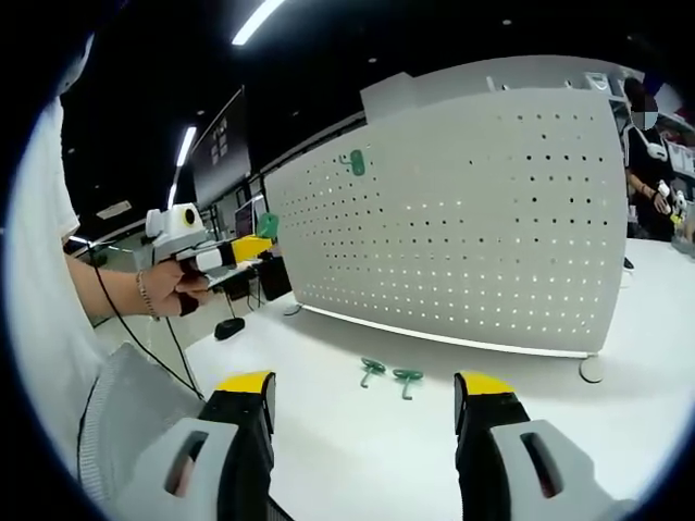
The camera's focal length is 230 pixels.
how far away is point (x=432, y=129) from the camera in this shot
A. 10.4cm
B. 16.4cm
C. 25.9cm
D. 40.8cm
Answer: C
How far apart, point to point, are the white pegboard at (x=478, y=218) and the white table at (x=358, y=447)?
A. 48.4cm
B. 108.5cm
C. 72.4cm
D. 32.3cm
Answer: D
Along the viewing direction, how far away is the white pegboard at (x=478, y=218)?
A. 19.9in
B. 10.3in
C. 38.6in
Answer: B
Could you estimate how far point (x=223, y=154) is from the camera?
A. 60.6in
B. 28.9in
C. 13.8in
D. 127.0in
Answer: B
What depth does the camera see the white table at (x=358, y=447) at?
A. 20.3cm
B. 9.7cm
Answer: A
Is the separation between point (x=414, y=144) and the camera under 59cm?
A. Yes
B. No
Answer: A
